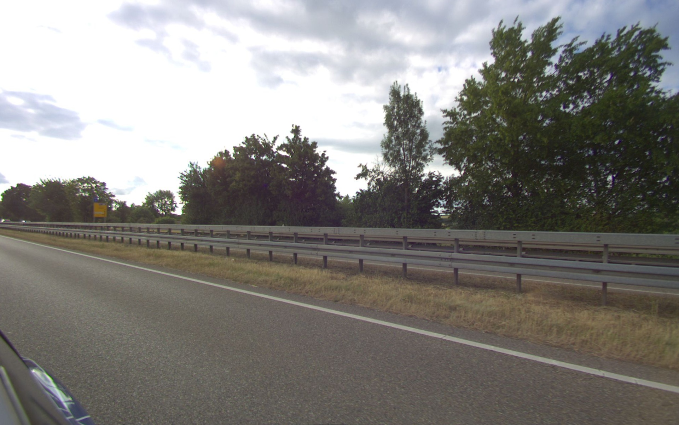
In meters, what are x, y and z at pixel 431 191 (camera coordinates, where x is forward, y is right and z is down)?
(21.03, 5.78, -1.16)

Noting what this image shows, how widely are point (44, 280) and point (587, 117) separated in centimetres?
1845

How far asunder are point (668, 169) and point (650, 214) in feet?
7.81

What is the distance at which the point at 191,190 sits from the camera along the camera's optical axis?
39.5 metres

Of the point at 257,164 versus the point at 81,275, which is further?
the point at 257,164

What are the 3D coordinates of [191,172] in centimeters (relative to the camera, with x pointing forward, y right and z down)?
(4108, -1657, -441)

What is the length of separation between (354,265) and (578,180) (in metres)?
12.7

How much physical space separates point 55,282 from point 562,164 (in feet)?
66.0

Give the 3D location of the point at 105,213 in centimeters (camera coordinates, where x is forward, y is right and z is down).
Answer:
(6424, -4155, 42)

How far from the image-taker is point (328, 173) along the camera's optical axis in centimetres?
3023

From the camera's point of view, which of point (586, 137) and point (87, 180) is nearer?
point (586, 137)

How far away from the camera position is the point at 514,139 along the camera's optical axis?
661 inches

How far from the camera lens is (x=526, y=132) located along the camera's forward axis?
55.1 ft

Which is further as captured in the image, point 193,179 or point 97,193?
point 97,193

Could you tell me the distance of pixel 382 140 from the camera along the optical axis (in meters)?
23.1

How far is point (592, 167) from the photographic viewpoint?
54.0ft

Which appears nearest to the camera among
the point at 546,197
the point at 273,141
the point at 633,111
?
the point at 633,111

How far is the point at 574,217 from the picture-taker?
1643cm

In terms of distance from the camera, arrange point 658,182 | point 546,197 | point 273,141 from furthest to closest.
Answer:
point 273,141 → point 546,197 → point 658,182

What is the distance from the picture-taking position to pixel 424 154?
22256mm

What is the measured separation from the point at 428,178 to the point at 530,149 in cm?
643

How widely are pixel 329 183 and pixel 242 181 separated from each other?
907 centimetres

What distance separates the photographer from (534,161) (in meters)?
17.5
